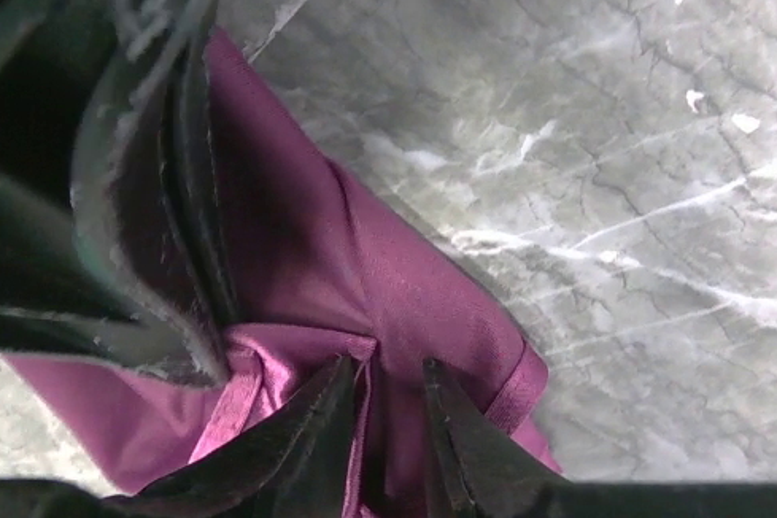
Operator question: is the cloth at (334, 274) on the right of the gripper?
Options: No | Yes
No

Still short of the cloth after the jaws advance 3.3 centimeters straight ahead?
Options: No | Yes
No

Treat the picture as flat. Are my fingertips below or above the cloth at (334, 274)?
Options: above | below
below

